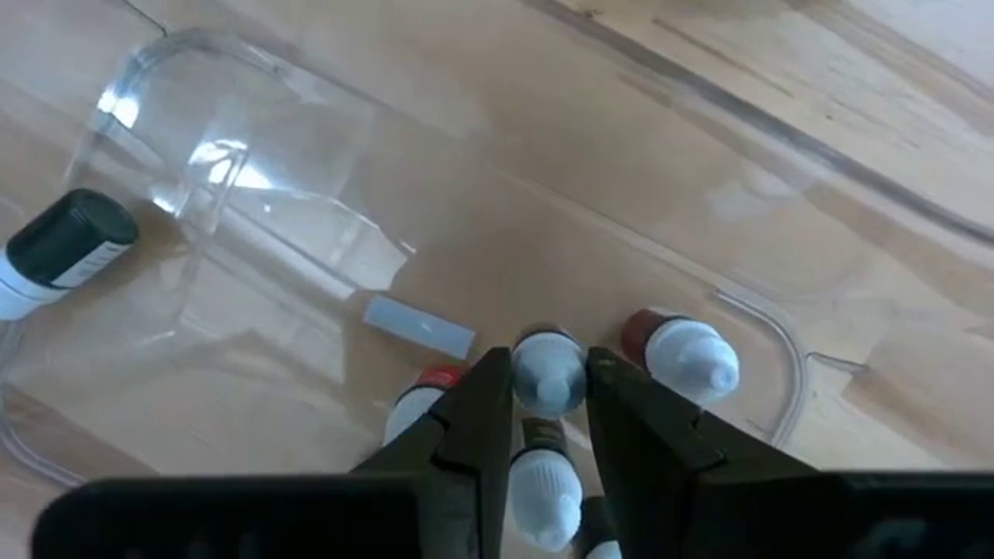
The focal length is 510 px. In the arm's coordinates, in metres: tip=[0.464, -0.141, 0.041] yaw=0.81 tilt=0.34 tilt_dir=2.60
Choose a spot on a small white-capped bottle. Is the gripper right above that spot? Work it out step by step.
Small white-capped bottle: pixel (544, 480)
Spot straight below the gripper: (554, 366)
Error right in the picture ≈ -0.002 m
Error up in the picture ≈ -0.027 m
Picture right, in the arm's axes = (cos(yaw), sin(yaw)) = (cos(0.81), sin(0.81)) = (0.689, 0.724)
Picture up, in the arm's axes = (-sin(yaw), cos(yaw)) = (-0.724, 0.689)
Move = error right * picture right + error up * picture up = -0.002 * (0.689, 0.724) + (-0.027) * (-0.724, 0.689) = (0.018, -0.020) m
Goal = tip + move = (0.464, -0.141) + (0.018, -0.020) = (0.482, -0.161) m
Distance to move = sqrt(0.018^2 + (-0.020)^2) = 0.027 m
Lined up (within 0.02 m)? 0.027 >= 0.02, so no
